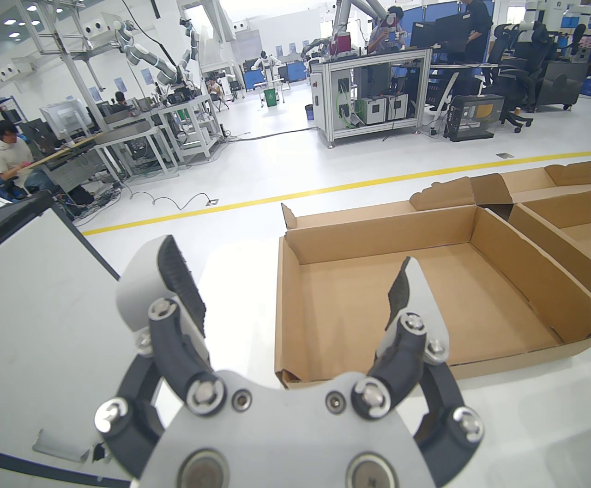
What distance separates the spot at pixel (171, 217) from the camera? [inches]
~89 in

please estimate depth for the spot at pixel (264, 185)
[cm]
~243 cm

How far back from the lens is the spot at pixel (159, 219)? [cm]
~229 cm

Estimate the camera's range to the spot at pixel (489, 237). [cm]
~32 cm

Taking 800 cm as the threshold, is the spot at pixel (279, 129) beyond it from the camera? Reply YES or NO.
NO

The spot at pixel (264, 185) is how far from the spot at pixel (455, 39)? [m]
~2.54 m

